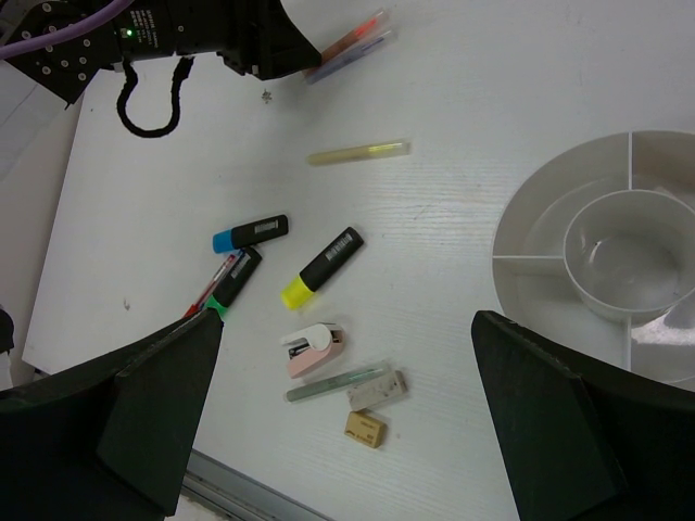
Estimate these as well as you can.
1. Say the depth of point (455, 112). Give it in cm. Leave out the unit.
39.9
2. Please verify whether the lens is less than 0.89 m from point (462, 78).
yep
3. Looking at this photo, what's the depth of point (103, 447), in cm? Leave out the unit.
8.1
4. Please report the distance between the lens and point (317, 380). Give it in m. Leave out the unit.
0.426
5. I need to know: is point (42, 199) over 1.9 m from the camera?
nope
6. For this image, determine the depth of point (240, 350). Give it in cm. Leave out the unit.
48.6
